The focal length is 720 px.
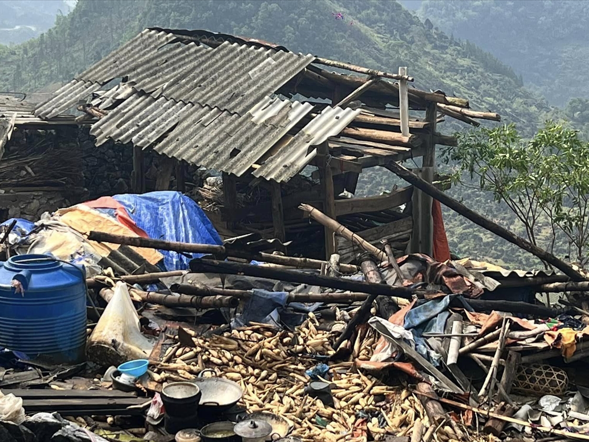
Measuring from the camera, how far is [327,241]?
35.1 ft

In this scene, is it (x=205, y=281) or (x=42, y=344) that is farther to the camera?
(x=205, y=281)

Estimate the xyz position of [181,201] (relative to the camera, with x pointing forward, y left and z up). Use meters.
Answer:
(10.76, 1.68, 0.29)

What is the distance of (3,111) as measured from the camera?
14790 millimetres

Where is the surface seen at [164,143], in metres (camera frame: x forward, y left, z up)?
(12.32, 2.21, 1.31)

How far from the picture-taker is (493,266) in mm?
10406

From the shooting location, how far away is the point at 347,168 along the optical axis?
10.6m

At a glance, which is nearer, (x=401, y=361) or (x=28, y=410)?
(x=28, y=410)

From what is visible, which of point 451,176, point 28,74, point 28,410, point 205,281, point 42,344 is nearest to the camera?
point 28,410

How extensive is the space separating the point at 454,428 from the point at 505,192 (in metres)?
8.63

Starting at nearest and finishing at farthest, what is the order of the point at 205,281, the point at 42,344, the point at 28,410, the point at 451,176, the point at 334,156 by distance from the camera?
the point at 28,410 < the point at 42,344 < the point at 205,281 < the point at 334,156 < the point at 451,176

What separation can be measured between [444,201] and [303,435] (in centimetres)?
561

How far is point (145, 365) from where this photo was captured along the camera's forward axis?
651 cm

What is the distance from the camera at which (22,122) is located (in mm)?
13802

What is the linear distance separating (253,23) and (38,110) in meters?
49.0

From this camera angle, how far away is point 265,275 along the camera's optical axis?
832cm

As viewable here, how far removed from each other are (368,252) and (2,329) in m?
4.55

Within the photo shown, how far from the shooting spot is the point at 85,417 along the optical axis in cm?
568

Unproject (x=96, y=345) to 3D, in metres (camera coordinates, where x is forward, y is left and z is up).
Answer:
(6.83, 1.85, -1.16)

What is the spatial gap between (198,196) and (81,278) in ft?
21.0

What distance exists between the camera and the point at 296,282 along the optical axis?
824 centimetres

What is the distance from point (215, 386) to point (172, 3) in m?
59.7
